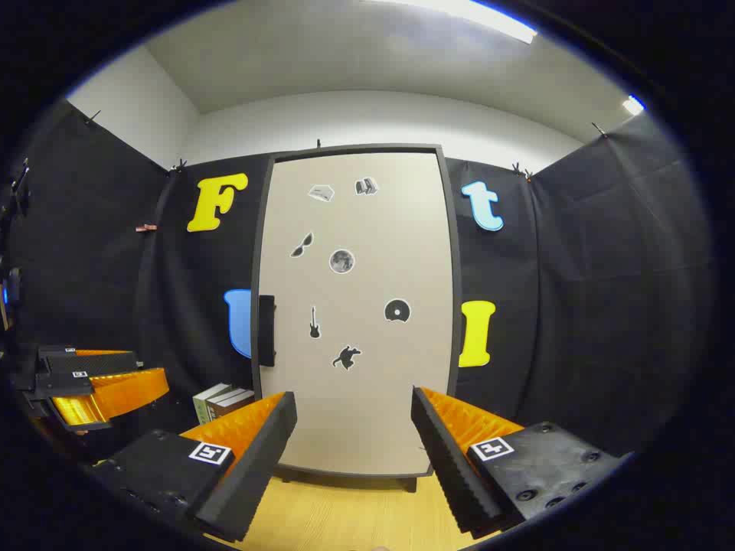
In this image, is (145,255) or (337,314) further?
(145,255)

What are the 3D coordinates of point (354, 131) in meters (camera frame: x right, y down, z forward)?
(-0.057, -0.922, 1.163)

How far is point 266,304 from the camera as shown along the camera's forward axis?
408mm

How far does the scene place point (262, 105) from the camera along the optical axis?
1.240m

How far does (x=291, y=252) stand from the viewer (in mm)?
437

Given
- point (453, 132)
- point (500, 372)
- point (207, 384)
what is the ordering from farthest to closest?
point (453, 132)
point (500, 372)
point (207, 384)

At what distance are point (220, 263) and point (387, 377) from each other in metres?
0.839

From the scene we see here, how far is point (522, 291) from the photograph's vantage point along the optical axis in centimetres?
96.4

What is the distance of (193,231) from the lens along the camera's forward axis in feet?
2.918

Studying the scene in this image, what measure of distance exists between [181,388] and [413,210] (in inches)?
47.35

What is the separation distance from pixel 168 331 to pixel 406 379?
3.471 feet

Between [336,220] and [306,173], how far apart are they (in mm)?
152

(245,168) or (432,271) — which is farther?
(245,168)

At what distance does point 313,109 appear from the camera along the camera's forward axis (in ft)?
3.995

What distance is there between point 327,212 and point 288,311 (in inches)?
8.71

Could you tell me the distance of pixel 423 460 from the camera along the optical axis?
335mm

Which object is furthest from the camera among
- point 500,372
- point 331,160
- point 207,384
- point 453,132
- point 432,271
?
point 453,132

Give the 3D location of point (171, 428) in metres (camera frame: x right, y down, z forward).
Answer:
(-0.895, 0.810, 0.641)

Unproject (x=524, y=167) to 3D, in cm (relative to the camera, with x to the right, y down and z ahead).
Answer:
(94.6, -72.6, 110.7)

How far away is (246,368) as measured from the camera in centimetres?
80.5

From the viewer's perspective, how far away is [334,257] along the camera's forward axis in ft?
1.401

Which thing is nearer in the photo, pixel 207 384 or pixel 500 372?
pixel 207 384

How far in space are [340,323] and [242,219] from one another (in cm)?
77.2
